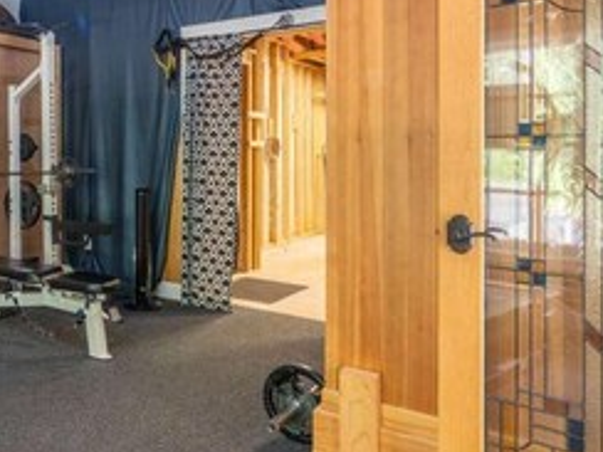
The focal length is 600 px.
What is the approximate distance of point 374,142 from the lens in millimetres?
2212

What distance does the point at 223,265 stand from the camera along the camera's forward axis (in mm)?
4759

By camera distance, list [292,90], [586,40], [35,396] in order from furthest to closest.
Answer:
[292,90] > [35,396] > [586,40]

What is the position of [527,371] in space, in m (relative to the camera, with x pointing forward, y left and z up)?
(2.00, -0.61, -0.43)

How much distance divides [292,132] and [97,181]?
3152mm

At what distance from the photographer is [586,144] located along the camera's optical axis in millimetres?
1914

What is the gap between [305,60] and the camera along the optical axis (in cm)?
790

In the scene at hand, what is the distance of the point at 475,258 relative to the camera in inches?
75.1

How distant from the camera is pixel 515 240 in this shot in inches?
78.8

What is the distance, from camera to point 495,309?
2024mm

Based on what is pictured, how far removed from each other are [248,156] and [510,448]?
4756 millimetres

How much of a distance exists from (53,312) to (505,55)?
363 centimetres

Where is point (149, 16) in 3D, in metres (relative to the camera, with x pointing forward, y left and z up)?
(4.87, 1.32, 1.79)

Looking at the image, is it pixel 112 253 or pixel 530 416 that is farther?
pixel 112 253

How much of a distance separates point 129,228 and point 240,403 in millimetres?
2487

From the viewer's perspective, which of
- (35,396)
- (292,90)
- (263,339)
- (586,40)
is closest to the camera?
(586,40)

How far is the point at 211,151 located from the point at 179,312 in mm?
1319

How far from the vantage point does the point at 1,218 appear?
4.70m

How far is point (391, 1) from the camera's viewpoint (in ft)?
7.08

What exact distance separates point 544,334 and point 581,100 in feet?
2.22

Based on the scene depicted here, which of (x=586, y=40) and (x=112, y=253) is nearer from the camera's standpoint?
(x=586, y=40)

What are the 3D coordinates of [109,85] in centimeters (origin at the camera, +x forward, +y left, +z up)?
(506, 174, 127)

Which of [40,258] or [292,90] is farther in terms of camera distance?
[292,90]
